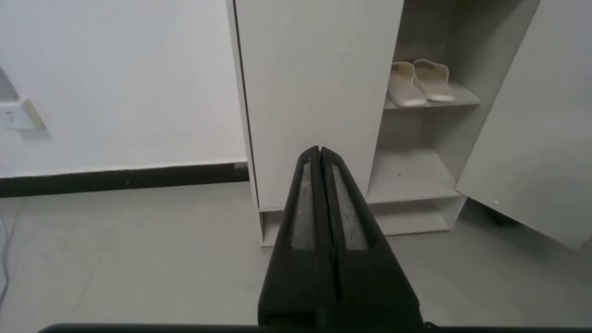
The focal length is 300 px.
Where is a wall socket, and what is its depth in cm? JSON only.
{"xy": [19, 115], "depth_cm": 70.1}
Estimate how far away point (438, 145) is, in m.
0.776
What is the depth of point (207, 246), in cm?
74.7
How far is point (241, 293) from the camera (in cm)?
66.4
